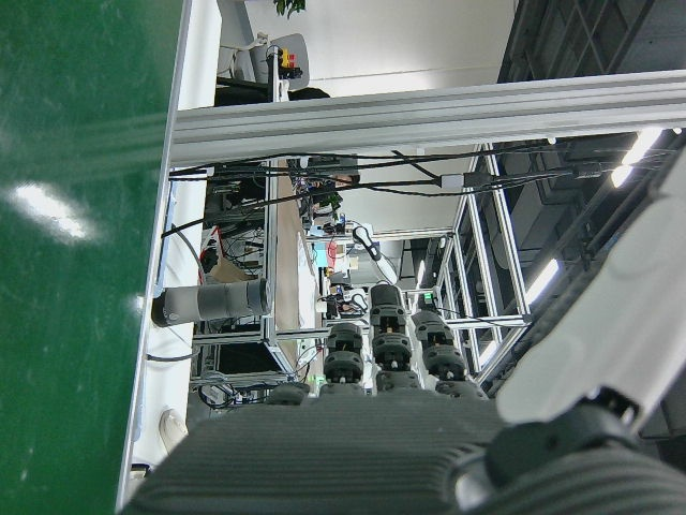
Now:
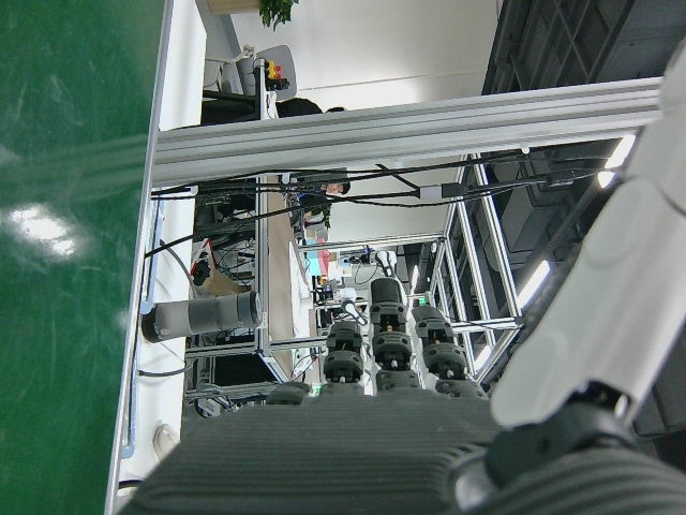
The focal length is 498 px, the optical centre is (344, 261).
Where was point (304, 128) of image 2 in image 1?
[322, 111]
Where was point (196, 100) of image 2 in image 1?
[210, 86]
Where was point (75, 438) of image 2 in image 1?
[89, 418]
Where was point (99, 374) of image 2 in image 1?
[114, 353]
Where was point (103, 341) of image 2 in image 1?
[119, 319]
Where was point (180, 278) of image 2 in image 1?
[190, 263]
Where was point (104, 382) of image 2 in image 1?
[119, 361]
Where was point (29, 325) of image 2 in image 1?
[45, 298]
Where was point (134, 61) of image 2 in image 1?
[156, 32]
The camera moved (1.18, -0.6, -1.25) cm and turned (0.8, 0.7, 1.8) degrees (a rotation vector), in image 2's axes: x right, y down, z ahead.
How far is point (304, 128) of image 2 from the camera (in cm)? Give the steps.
Same point in image 1: (322, 111)
Lens distortion: small
Without the rotation = (322, 111) rotated by (-0.8, -0.7, -1.8) degrees = (311, 119)
Shift in y = 119 - 128 = -9 px, too small to triangulate
Depth by eye ≈ 55.7 cm
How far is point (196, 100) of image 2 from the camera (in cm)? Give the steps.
Same point in image 1: (210, 86)
Lens distortion: small
Without the rotation = (210, 86) rotated by (-0.8, -0.7, -1.8) degrees = (199, 98)
Shift in x = 199 - 196 = 3 px, too small to triangulate
Depth by eye ≈ 151.1 cm
